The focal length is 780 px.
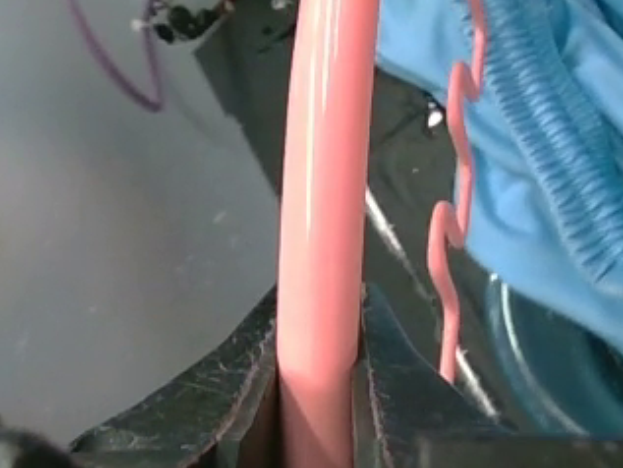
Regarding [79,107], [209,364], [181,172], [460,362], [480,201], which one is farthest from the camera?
[79,107]

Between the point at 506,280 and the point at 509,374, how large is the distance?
3.9cm

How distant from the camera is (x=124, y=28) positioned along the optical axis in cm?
60.7

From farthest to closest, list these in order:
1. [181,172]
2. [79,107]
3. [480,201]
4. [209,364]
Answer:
[79,107]
[181,172]
[480,201]
[209,364]

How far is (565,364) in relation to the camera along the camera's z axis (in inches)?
13.75

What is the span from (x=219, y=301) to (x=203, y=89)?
0.151 meters

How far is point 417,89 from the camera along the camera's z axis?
451 millimetres

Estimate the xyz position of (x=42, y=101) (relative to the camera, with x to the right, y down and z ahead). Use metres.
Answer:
(-0.225, -0.112, 0.655)

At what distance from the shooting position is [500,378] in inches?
15.68

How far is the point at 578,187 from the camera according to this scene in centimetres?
26.4

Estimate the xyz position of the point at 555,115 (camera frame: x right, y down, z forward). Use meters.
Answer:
(0.088, -0.043, 0.273)

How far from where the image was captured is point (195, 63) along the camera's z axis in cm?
55.5

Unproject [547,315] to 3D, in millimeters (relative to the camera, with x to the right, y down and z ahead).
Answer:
(112, 39, 362)

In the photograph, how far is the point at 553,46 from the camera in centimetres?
28.8

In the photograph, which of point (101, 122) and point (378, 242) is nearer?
point (378, 242)

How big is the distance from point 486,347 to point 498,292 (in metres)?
0.081

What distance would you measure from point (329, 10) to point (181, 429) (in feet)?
0.198

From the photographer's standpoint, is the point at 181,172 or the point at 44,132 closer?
the point at 181,172

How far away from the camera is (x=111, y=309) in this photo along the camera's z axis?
57.4cm

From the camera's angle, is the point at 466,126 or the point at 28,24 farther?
the point at 28,24

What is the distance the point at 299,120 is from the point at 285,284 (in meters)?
0.022

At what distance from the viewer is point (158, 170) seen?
0.565 meters

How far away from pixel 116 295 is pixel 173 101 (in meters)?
0.147
